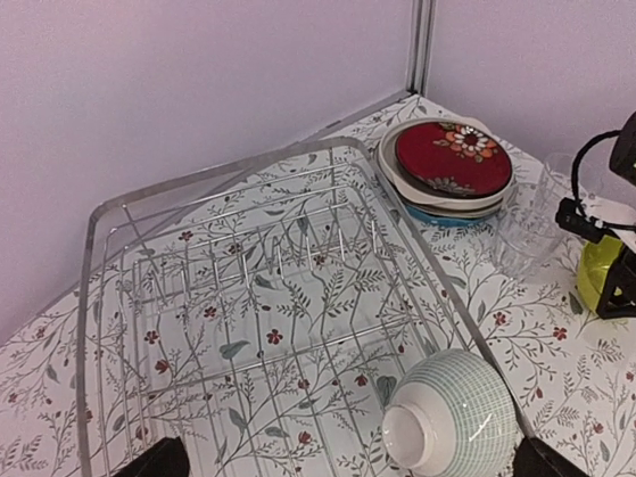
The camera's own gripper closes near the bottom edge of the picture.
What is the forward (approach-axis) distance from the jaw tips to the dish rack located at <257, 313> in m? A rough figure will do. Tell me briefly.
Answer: 0.28 m in the pointing direction.
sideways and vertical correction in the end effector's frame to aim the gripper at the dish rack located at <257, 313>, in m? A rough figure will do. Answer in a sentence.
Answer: It's 0.10 m left and 0.13 m down in the gripper's frame.
